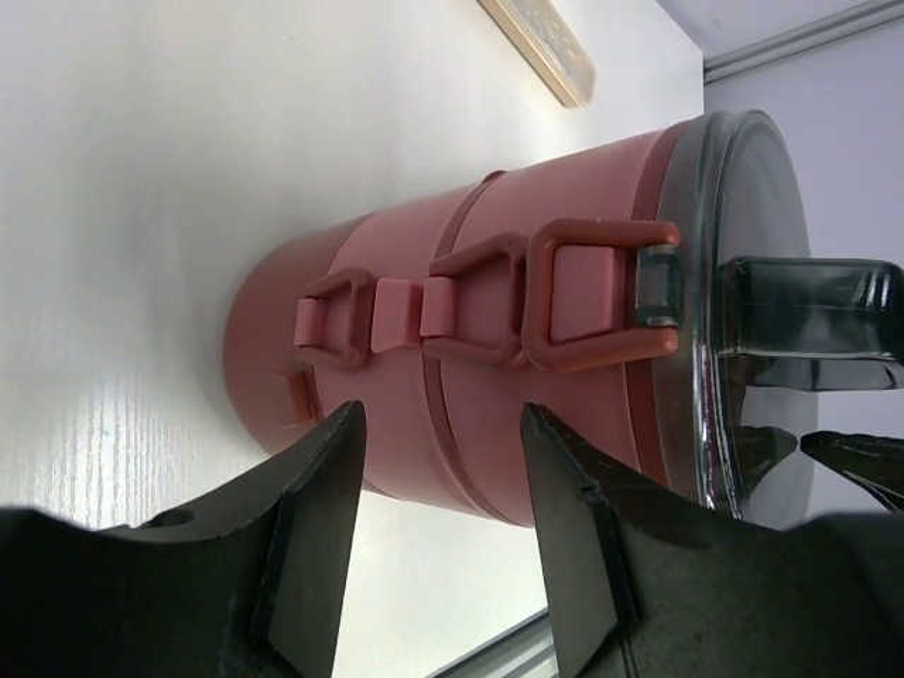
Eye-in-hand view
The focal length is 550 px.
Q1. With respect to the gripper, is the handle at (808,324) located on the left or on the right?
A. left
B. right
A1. B.

